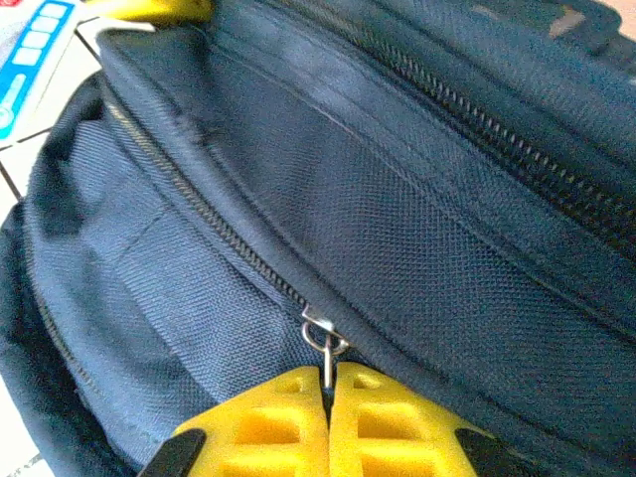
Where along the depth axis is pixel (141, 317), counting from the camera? 10.5 cm.
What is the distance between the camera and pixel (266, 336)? 8.9 cm.
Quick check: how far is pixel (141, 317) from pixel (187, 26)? 9.1 cm.
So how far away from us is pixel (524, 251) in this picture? 9.5 cm.
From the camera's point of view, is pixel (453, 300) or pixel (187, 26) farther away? Pixel (187, 26).
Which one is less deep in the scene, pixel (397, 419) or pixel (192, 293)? Pixel (397, 419).
